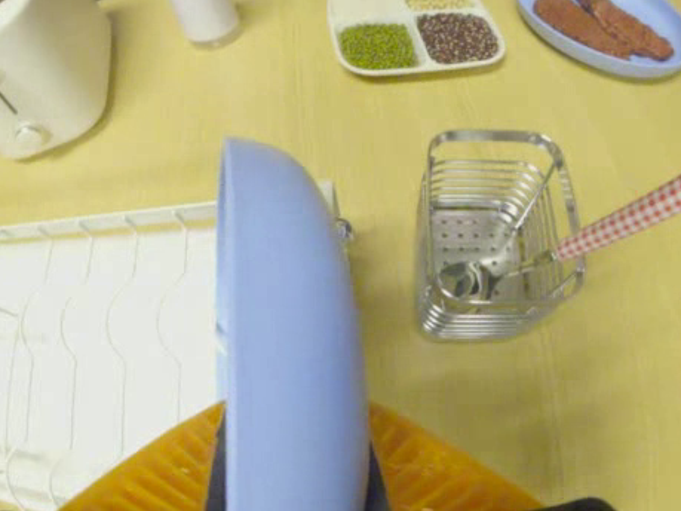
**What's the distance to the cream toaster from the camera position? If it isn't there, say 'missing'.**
around 301 millimetres

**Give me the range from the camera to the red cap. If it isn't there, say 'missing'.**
missing

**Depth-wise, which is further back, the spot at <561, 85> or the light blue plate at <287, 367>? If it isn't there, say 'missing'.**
the spot at <561, 85>

